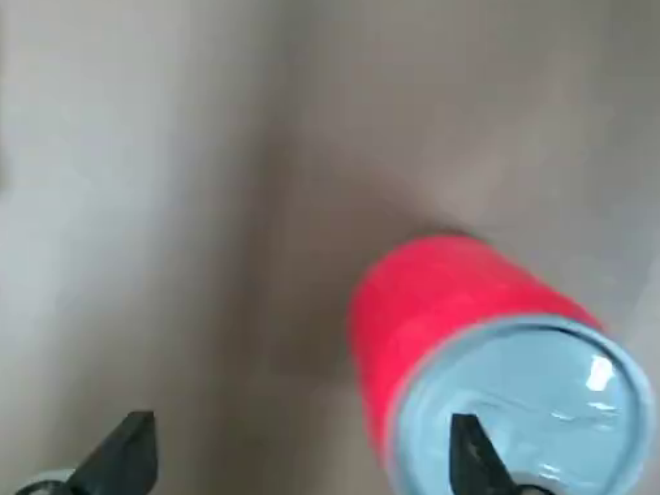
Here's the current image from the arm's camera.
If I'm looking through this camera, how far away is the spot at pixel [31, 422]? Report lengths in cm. Estimated at 52.4 centimeters.
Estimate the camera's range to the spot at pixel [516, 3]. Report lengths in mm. Maybe 457 millimeters.
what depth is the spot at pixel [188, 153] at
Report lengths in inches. 18.6 inches.
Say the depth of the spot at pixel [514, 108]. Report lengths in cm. Maybe 47.6 centimeters.
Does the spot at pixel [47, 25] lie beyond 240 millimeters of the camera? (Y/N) Y.
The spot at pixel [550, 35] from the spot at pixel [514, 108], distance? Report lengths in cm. Approximately 7.1 centimeters.
